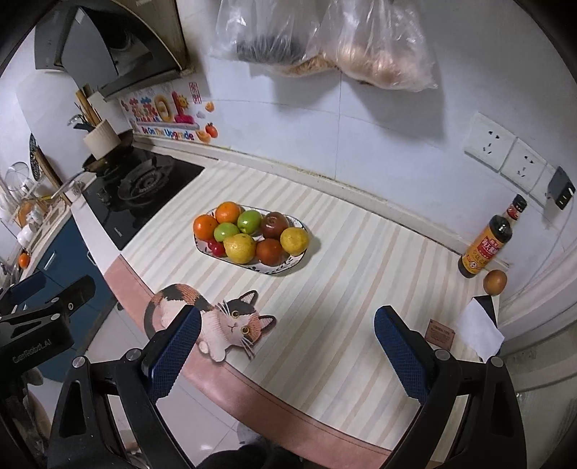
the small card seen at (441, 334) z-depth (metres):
0.353
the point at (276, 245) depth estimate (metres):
0.440
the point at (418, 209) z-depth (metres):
0.463
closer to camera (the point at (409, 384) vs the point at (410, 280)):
point at (409, 384)
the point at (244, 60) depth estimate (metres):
0.283
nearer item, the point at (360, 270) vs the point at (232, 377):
point at (232, 377)
